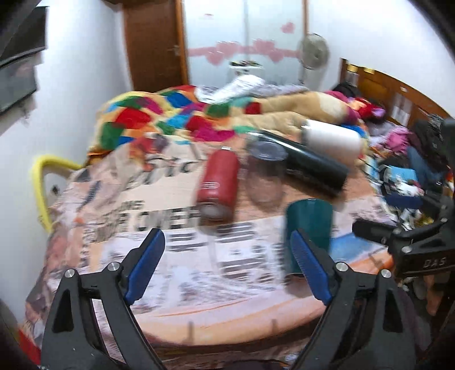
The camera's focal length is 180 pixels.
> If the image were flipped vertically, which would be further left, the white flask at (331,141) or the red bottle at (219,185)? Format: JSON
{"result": "the red bottle"}
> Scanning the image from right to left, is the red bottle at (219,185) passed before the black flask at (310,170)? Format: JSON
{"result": "no"}
